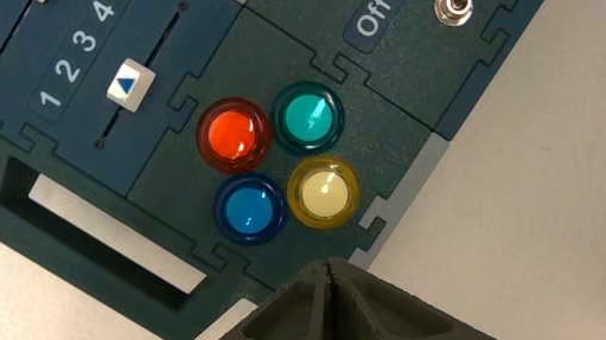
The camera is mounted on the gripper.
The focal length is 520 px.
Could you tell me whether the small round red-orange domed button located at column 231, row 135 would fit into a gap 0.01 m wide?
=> no
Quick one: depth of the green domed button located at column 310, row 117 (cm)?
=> 22
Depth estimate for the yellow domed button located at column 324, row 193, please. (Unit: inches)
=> 9
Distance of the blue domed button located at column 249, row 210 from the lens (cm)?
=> 22
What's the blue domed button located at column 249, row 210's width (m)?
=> 0.03
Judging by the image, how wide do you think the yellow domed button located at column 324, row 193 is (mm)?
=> 32
